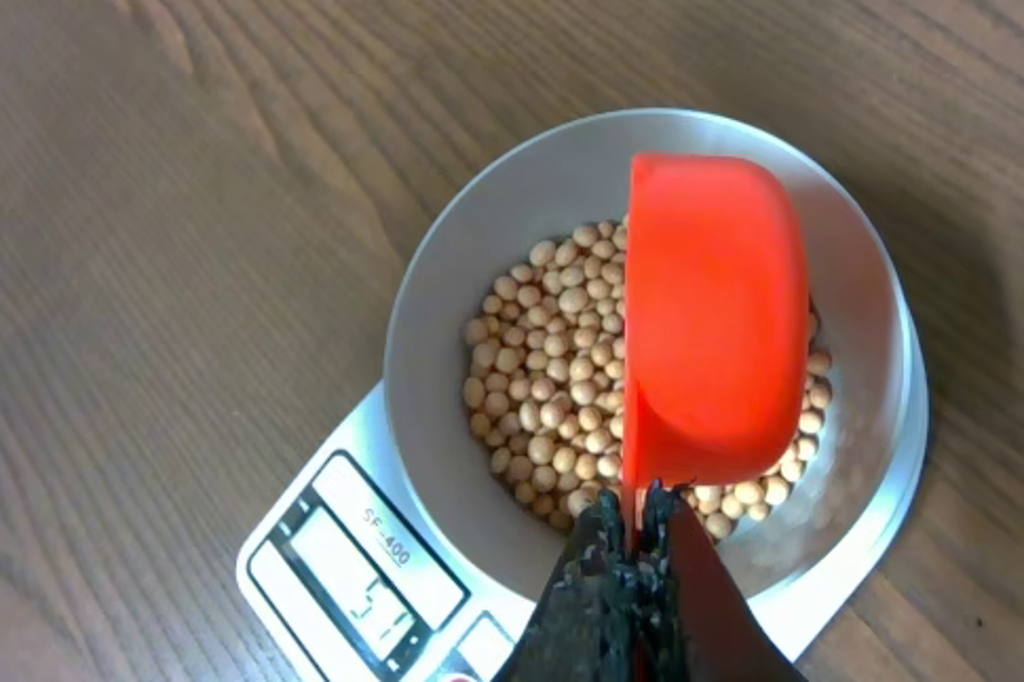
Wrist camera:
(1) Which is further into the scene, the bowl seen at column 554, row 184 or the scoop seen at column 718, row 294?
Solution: bowl
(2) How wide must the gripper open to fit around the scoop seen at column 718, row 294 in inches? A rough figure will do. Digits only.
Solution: 1
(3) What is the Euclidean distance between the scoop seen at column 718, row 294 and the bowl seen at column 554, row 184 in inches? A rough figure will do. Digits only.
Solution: 3
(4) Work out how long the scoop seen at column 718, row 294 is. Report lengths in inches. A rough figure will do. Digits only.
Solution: 2
